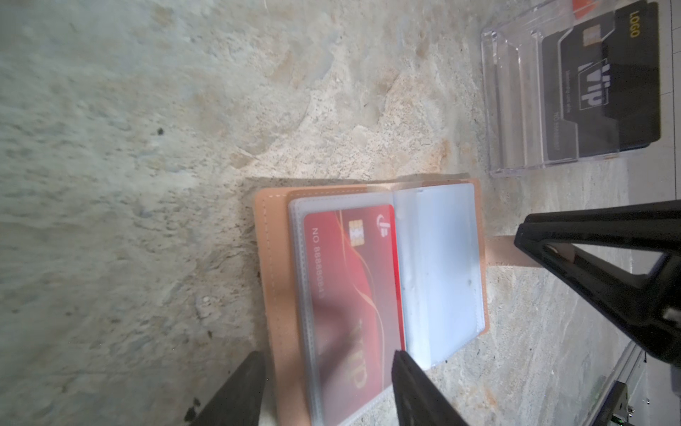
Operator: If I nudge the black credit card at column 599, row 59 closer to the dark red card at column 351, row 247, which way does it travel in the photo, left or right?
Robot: left
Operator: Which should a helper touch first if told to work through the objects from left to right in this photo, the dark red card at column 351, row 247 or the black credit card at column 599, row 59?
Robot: the dark red card
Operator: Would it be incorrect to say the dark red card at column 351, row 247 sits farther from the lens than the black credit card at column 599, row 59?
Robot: yes
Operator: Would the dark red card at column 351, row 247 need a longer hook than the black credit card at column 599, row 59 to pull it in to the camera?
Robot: no
